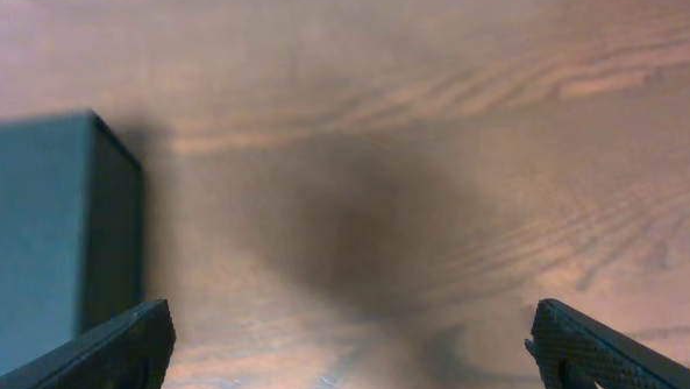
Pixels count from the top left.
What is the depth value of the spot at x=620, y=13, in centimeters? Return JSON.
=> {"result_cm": 43.6}
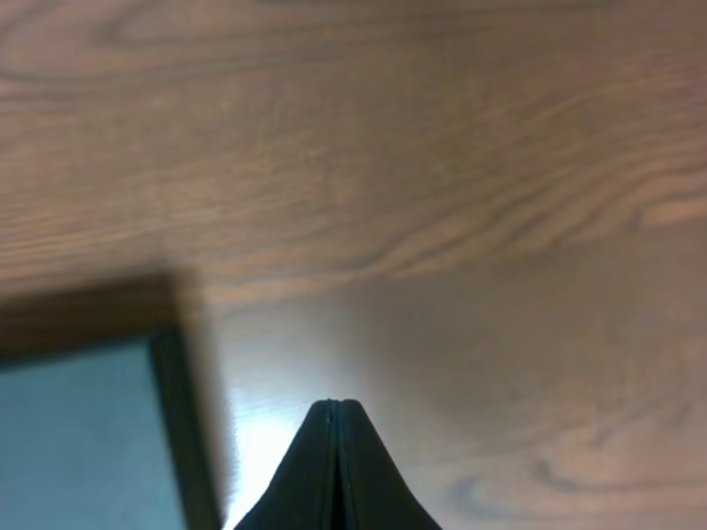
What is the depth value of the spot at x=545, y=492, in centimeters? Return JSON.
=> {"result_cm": 42.0}
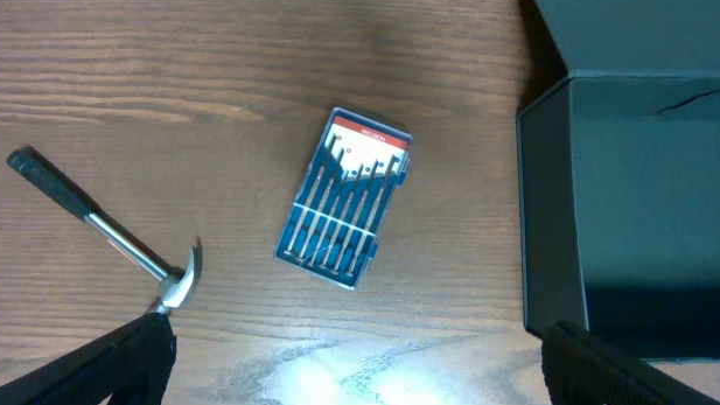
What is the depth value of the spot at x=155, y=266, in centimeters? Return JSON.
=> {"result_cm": 29.9}
